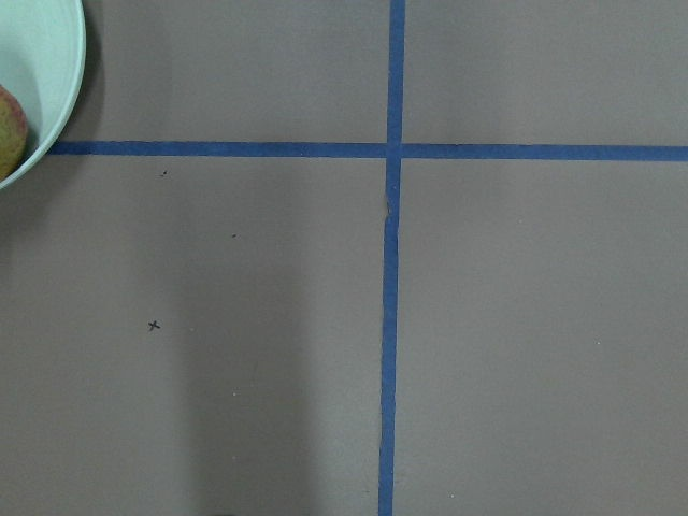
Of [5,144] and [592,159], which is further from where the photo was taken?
[592,159]

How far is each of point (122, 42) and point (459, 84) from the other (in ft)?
0.77

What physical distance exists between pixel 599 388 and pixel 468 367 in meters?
0.09

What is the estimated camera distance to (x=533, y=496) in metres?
0.35

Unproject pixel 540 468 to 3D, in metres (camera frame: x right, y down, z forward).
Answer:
(0.137, 0.149, 0.348)

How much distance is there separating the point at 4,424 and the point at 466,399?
1.089 feet

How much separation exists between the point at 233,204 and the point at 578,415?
28.2 centimetres

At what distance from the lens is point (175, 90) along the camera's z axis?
0.34m

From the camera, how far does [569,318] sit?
34.3 centimetres

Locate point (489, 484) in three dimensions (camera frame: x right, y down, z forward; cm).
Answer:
(10.2, 16.0, 35.0)

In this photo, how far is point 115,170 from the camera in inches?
13.74

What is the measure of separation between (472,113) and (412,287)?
126 mm

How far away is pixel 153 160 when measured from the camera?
0.35 meters

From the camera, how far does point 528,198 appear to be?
0.34 metres

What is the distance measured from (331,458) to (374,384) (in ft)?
0.20

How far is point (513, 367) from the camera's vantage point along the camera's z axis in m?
0.35

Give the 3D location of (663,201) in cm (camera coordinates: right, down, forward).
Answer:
(21.7, -3.7, 33.8)

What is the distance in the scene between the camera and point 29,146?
1.100ft

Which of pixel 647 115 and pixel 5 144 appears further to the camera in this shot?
pixel 647 115

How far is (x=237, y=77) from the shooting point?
0.34m
